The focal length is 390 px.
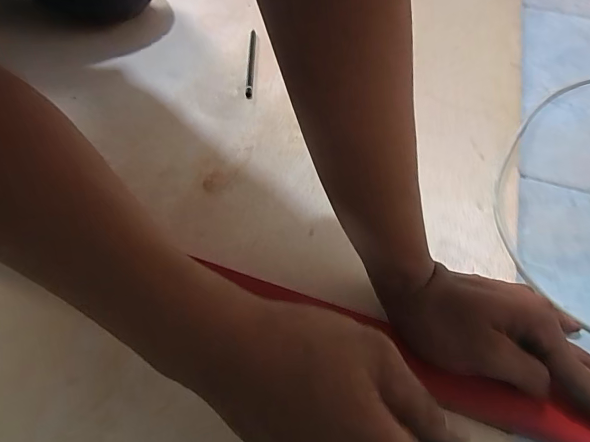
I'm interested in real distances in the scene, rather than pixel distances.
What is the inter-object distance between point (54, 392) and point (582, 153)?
566 millimetres

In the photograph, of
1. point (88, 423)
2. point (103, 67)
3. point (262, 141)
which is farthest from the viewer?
point (103, 67)

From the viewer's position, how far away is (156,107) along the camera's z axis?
464 mm

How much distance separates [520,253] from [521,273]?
25 mm

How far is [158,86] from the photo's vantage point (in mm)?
482

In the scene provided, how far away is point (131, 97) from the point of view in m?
0.470

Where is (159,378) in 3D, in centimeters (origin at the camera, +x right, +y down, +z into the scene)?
(-9.7, 11.3, 28.2)

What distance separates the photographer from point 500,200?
39.6cm

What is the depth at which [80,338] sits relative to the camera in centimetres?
30.0

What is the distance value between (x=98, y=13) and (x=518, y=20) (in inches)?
24.00

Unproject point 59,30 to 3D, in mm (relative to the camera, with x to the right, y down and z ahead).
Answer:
(-292, -237, 489)

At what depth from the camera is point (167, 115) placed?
459 mm

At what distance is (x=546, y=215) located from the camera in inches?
15.62

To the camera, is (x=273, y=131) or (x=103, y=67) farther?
(x=103, y=67)

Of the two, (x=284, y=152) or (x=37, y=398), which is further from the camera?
(x=284, y=152)

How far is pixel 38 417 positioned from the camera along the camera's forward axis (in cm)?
27.0

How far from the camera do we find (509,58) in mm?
549

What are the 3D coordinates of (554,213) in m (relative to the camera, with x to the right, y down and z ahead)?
(0.264, -0.008, 0.400)

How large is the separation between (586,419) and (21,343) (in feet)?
1.317

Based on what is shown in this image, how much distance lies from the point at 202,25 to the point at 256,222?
0.358m

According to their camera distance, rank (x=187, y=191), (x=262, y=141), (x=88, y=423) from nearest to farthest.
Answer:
(x=88, y=423), (x=187, y=191), (x=262, y=141)

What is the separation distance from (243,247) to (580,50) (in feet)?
1.978

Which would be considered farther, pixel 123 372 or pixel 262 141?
pixel 262 141
